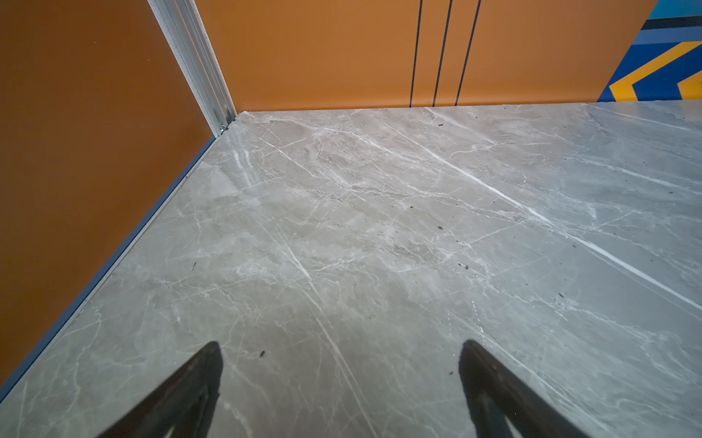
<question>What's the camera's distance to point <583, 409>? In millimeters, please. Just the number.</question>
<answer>139</answer>
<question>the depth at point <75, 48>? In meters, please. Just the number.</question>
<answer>0.252</answer>
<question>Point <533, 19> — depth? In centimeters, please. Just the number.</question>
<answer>33.0</answer>
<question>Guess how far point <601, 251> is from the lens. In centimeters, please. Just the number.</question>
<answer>20.2</answer>
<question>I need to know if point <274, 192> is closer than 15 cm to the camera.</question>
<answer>Nope</answer>
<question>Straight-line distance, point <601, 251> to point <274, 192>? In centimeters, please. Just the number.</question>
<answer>31.1</answer>
